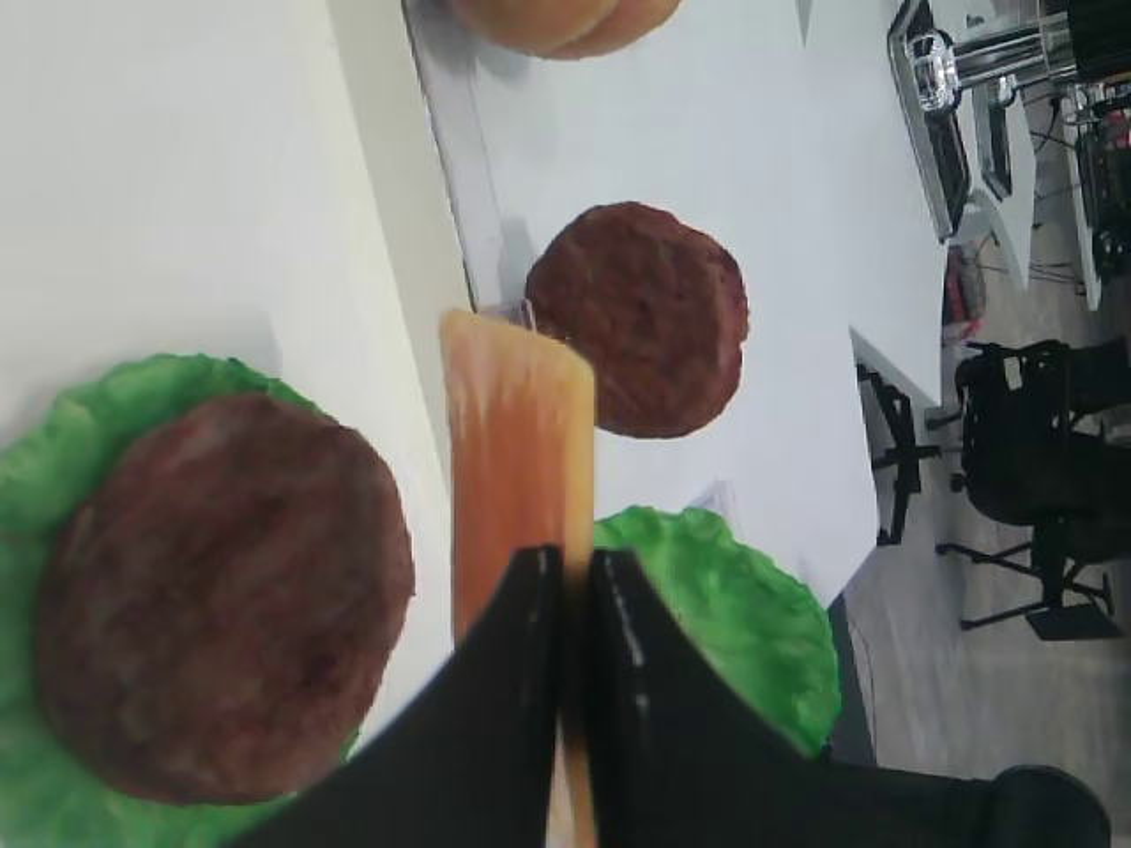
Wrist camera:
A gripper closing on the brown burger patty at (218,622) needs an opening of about 8.3 centimetres.
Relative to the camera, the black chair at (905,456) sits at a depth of 285.1 centimetres.
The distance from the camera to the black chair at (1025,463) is 257.5 centimetres.
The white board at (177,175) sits 23.9 centimetres from the camera.
